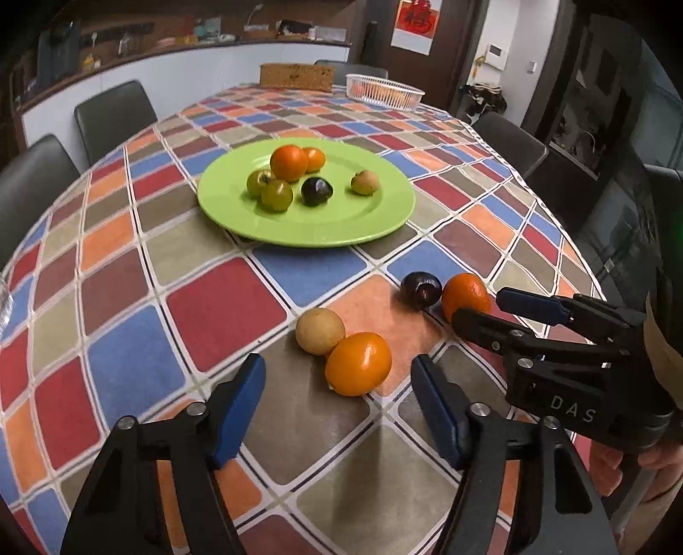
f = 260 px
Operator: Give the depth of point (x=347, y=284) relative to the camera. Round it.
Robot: About 19cm from the camera.
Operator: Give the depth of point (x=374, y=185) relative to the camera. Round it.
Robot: About 25cm from the camera.
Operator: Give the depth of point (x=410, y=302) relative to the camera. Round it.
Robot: About 18cm from the camera.
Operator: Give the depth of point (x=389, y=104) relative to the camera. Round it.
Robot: About 65cm from the camera.
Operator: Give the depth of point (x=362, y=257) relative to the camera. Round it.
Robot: About 21cm from the camera.
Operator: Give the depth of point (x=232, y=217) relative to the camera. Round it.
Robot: About 19cm from the camera.
